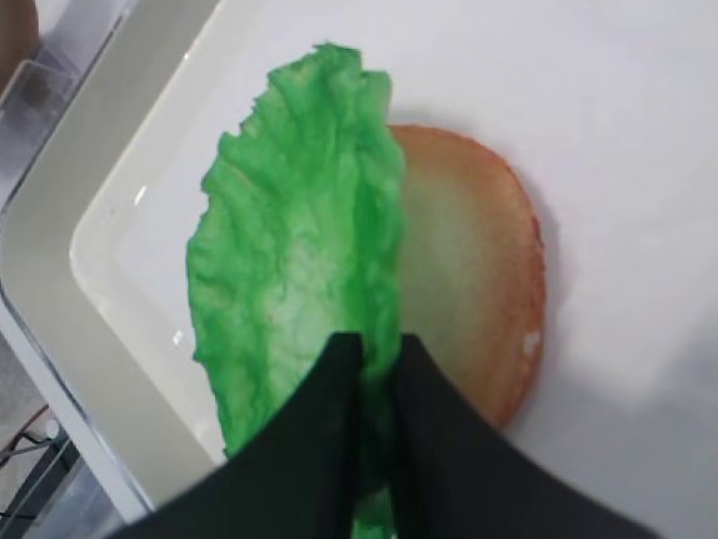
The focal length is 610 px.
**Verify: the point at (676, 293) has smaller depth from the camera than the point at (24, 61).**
Yes.

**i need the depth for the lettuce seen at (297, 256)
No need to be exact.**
13cm.

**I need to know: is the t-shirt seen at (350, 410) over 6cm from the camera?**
Not in view.

